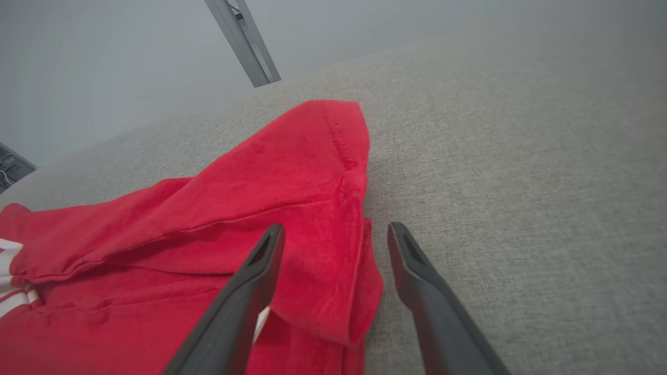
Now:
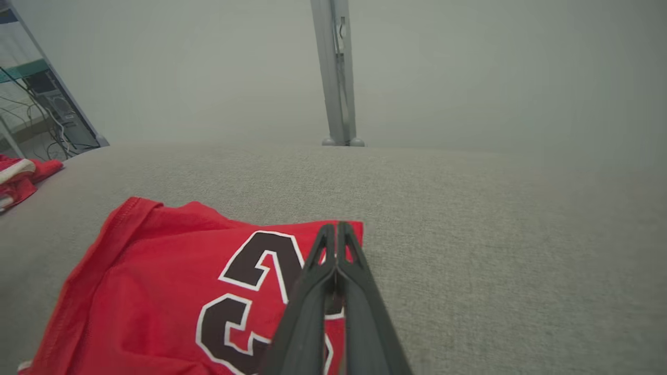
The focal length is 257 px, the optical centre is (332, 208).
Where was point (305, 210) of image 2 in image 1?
[191, 162]
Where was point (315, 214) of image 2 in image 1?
[199, 164]
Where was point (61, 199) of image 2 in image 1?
out of view
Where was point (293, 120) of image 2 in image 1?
[212, 84]
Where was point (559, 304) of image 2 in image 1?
[436, 170]
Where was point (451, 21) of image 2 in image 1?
out of view
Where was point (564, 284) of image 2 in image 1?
[444, 148]
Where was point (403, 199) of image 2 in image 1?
hidden
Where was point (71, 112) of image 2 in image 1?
[9, 155]
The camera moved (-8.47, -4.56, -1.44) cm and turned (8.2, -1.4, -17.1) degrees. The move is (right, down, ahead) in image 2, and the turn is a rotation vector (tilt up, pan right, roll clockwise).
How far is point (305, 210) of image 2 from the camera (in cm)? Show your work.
Same point in image 1: (191, 162)
Lens distortion: small
With the camera's turn undone = (191, 162) rotated by (-8.2, 1.4, 17.1) degrees = (216, 162)
Shift in x = 216 - 305 = -89 px
Pixels from centre = 216 - 332 = -116 px
Depth = (focal length · move right - pixels from centre · move ahead) / shift = (257 · (-8.47) - (-116) · (-1.44)) / (-89) = (-2176.79 - 167.04) / (-89) = -2343.83 / (-89) = 26.3 cm
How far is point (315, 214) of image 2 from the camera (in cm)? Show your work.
Same point in image 1: (199, 164)
Lens distortion: small
With the camera's turn undone = (199, 164) rotated by (-8.2, 1.4, 17.1) degrees = (223, 166)
Shift in x = 223 - 315 = -92 px
Pixels from centre = 223 - 332 = -109 px
Depth = (focal length · move right - pixels from centre · move ahead) / shift = (257 · (-8.47) - (-109) · (-1.44)) / (-92) = (-2176.79 - 156.96) / (-92) = -2333.75 / (-92) = 25.4 cm
